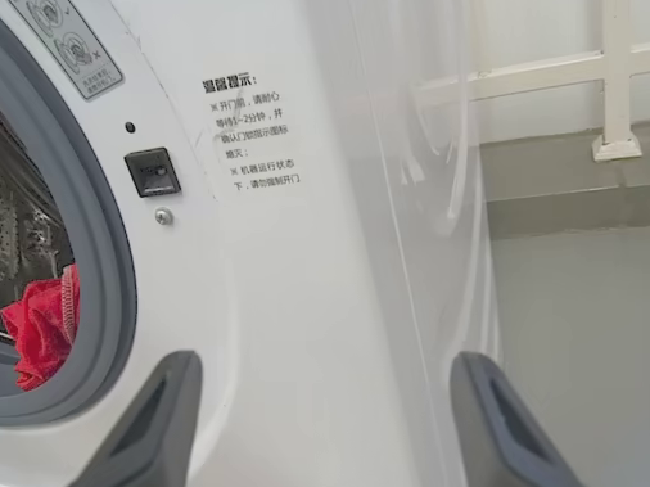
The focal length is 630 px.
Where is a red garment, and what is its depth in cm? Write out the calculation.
Position in the image: (40, 318)
Edge pixels: (35, 280), (58, 369)
Apparent size = sqrt((58 - 35)**2 + (369 - 280)**2) = 92 px
Actual size ~ 5.7 cm
Distance = focal length * actual size / apparent size = 630 * 5.7 / 92 = 39.0 cm
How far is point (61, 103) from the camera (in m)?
0.275
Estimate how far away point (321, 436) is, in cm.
31.2
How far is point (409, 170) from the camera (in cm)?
31.9
